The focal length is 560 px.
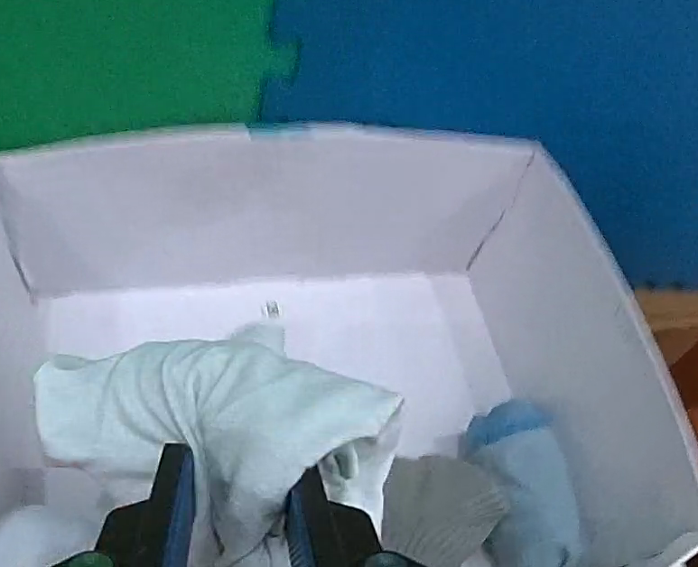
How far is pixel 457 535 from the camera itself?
0.233 m

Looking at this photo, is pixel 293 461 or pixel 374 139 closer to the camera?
pixel 293 461

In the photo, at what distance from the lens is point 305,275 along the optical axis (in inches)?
13.16

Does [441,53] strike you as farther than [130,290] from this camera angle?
Yes

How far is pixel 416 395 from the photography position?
12.34 inches

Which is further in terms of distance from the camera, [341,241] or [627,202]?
[627,202]

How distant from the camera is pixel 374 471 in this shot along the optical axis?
13.0 centimetres

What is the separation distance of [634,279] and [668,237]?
91 millimetres

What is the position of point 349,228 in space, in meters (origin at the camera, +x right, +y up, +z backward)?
(0.001, 0.031, -0.312)

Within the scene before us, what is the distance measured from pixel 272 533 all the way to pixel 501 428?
17.4 cm

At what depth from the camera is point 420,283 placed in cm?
35.9

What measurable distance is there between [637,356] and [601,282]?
4.0 cm

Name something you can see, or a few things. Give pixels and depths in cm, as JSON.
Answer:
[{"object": "crumpled pale blue-white garment", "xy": [209, 401], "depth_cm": 12.2}, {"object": "white storage box", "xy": [245, 220], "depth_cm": 28.7}]

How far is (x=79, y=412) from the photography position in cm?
11.8

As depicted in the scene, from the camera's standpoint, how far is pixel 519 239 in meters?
0.315

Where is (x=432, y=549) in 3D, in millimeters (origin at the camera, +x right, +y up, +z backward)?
(42, -118, -228)

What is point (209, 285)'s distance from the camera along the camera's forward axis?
31.9cm

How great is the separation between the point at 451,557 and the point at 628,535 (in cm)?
9.2
